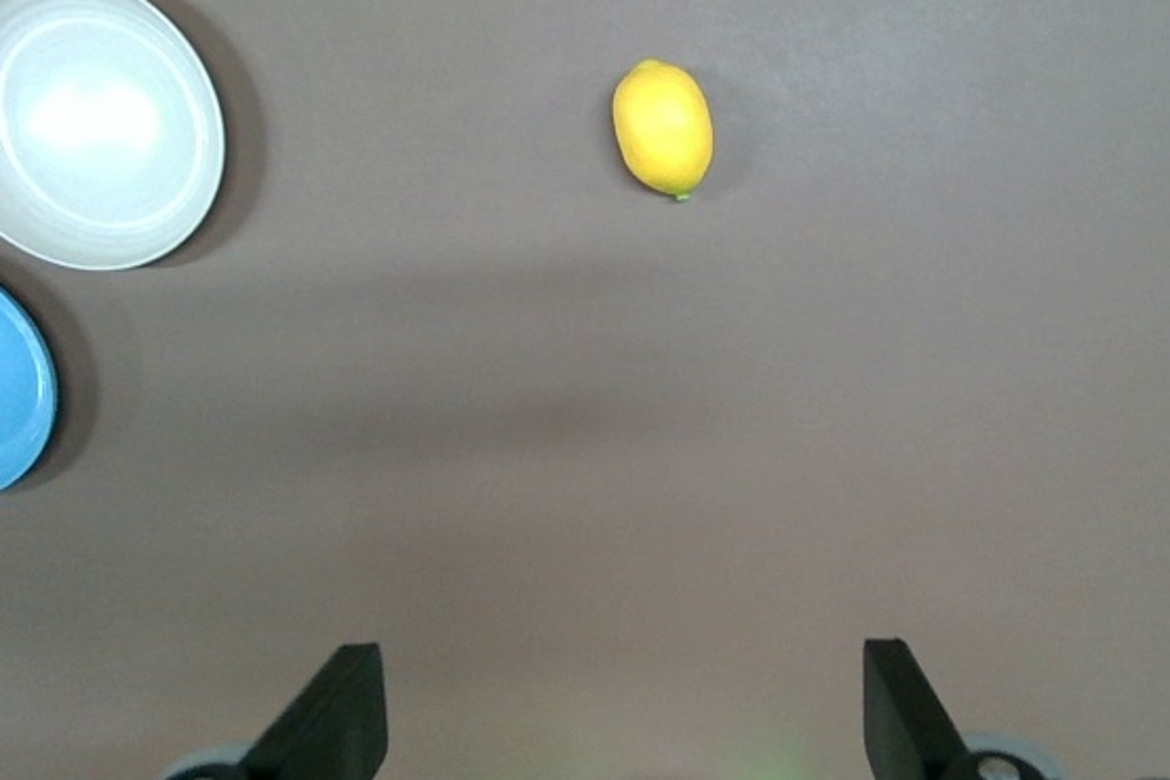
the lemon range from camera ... 51.7 centimetres
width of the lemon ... 6.2 centimetres
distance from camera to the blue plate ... 60.5 centimetres
